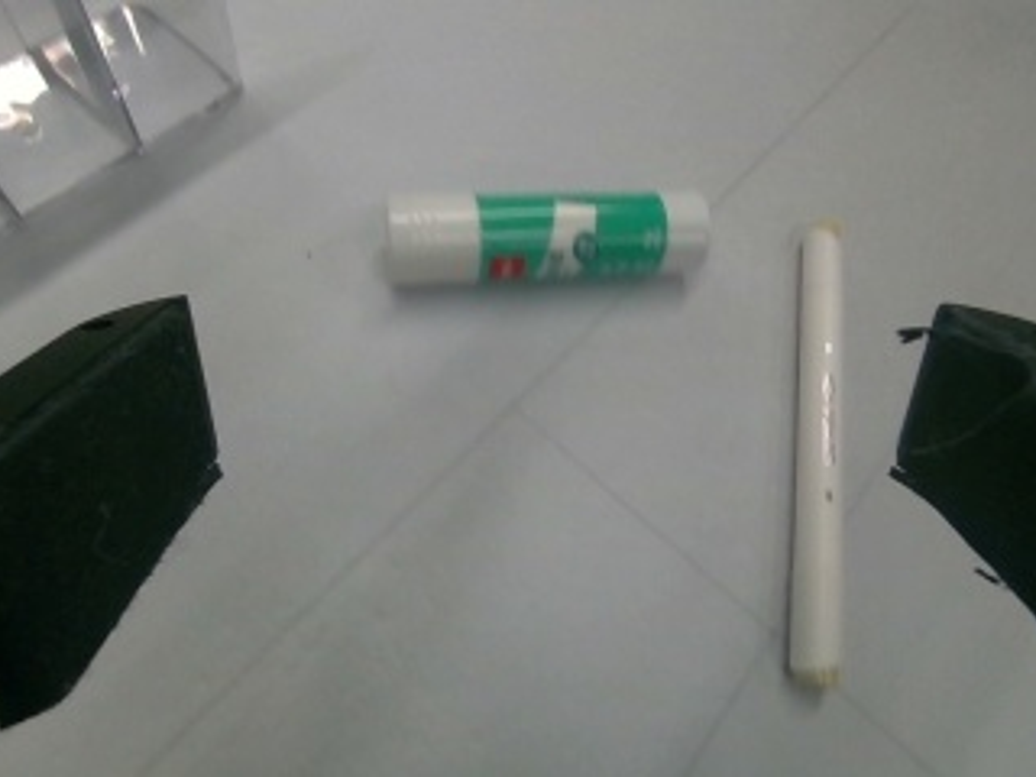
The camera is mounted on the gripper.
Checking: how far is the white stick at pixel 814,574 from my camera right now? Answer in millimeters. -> 182 mm.
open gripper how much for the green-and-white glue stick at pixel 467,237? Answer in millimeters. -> Roughly 24 mm.
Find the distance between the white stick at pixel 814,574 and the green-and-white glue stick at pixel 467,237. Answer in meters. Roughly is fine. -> That's roughly 0.13 m.
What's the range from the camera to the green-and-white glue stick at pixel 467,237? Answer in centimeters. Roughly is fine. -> Maybe 20 cm.
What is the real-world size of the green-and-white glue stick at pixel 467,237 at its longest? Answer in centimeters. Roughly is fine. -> My estimate is 9 cm.
